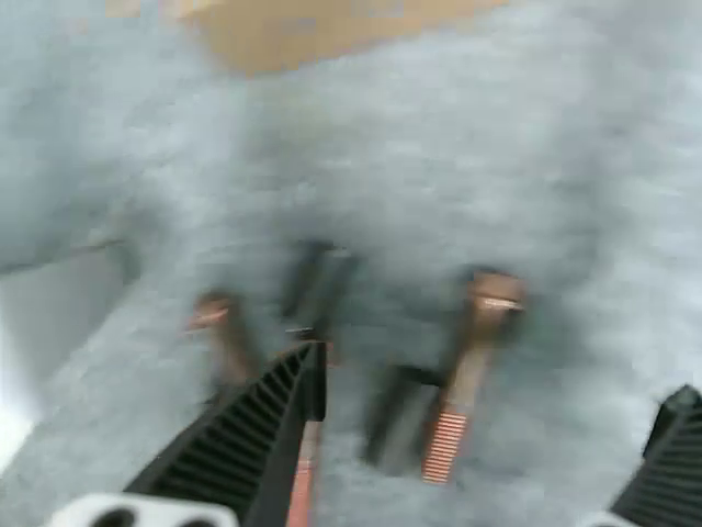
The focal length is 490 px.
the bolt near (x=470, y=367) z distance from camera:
16.2 cm.
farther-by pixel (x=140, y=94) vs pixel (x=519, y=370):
8.7 cm.
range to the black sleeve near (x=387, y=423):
16.4 cm.
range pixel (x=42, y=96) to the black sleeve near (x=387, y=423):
26.8 cm.
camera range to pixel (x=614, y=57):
16.1 cm.
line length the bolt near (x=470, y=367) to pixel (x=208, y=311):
10.8 cm.
